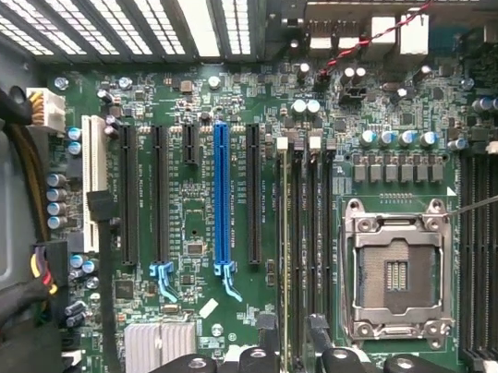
width of the CPU socket at pixel x=394, y=274	7.6 centimetres
camera range to the motherboard at pixel x=282, y=190	23.8 centimetres
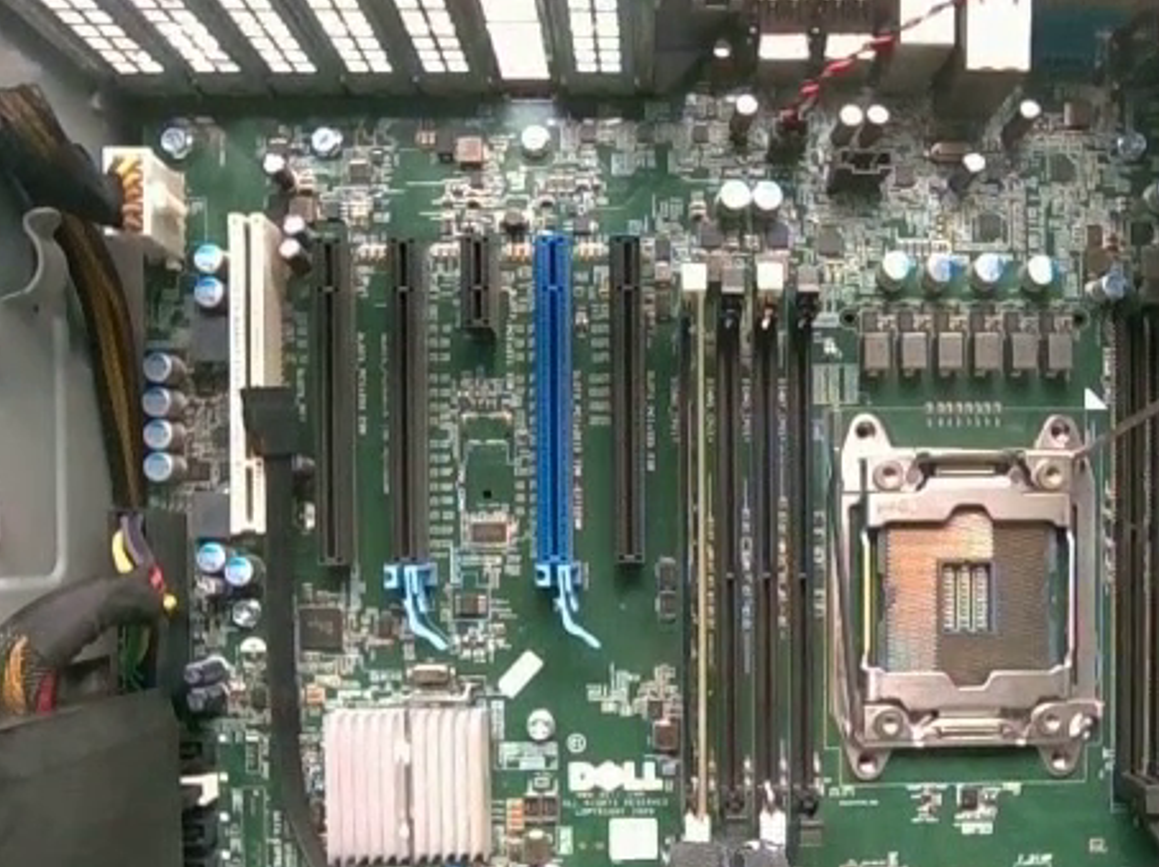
width of the finned silver heatsink at pixel x=405, y=768	4.4 centimetres
camera range to the CPU socket at pixel x=963, y=579	28.6 centimetres
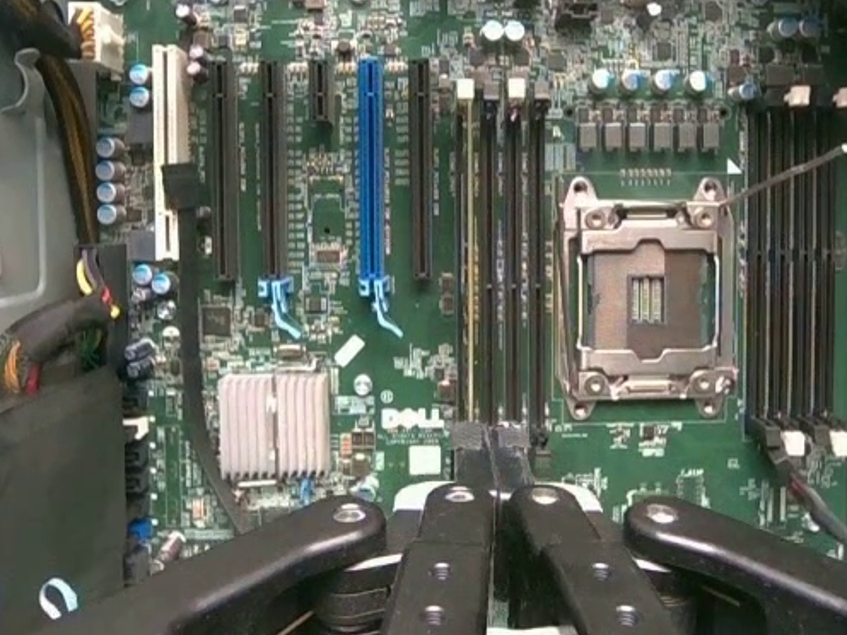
camera range to the finned silver heatsink at pixel x=272, y=415	27.5 centimetres
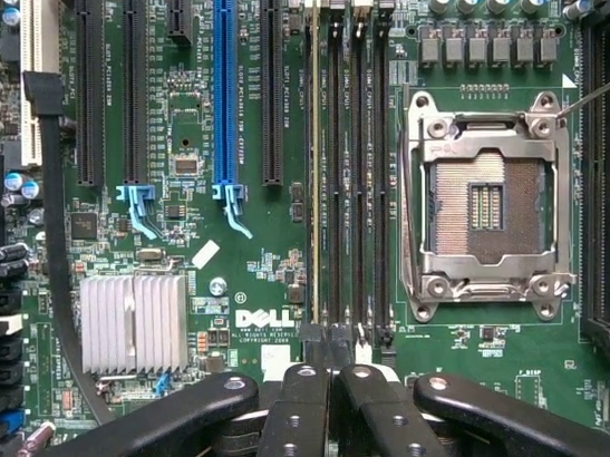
camera range to the finned silver heatsink at pixel x=132, y=314	19.3 centimetres
